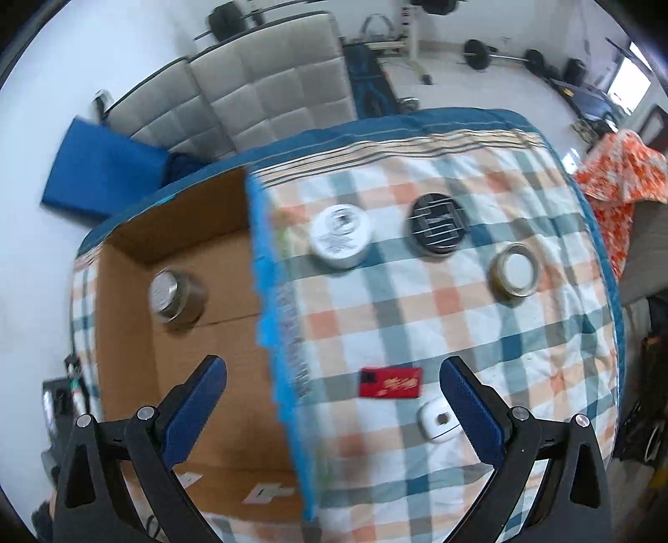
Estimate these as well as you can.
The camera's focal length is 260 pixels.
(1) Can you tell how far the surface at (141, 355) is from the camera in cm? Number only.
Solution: 28.8
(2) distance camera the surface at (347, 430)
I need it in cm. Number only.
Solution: 26.3
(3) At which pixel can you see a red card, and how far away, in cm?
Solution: (390, 382), 26.6 centimetres
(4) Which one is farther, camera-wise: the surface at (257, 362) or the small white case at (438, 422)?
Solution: surface at (257, 362)
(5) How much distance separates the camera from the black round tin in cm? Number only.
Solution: 27.5
